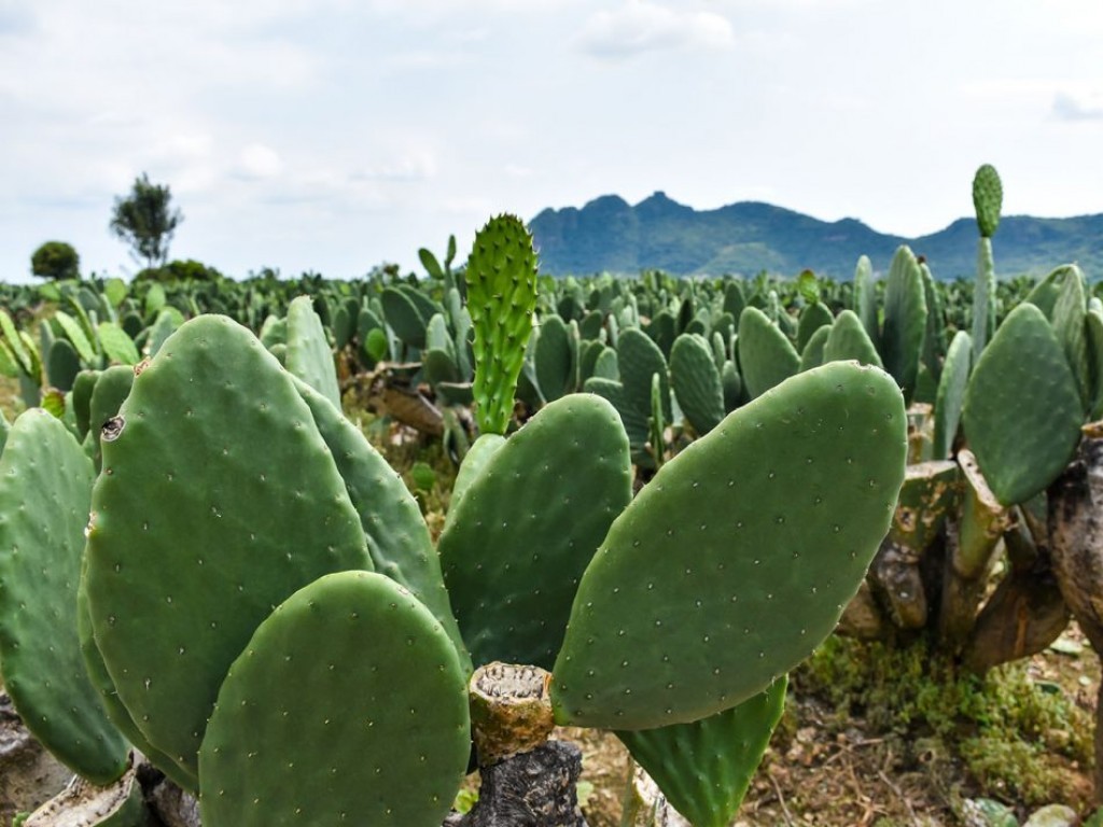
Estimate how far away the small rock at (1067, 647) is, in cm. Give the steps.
Endpoints: (1051, 643), (1084, 650)
Actual size ~ 12.5 cm
Size in the image = sqrt((1084 - 1051)**2 + (650 - 643)**2) = 34 px
Focal length ~ 940 px
Depth = focal length * actual size / size in the image = 940 * 12.5 / 34 = 345.6 cm
